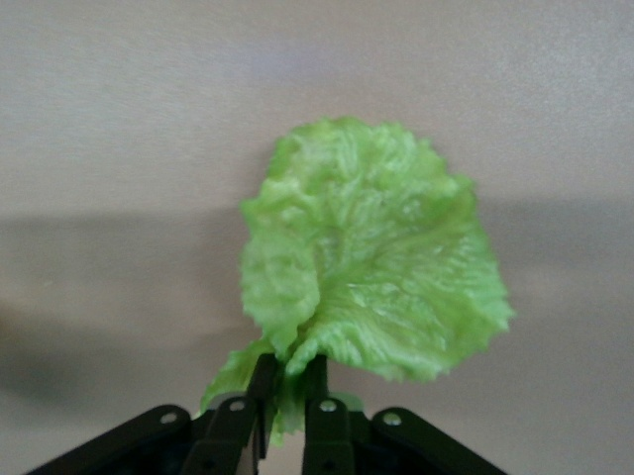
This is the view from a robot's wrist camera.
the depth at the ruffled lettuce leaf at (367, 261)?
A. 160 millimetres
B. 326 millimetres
A. 160 millimetres
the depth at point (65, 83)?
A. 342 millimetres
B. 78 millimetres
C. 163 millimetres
C. 163 millimetres
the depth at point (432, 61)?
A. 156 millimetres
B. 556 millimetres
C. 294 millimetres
A. 156 millimetres
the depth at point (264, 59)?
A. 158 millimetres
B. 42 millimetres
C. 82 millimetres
A. 158 millimetres
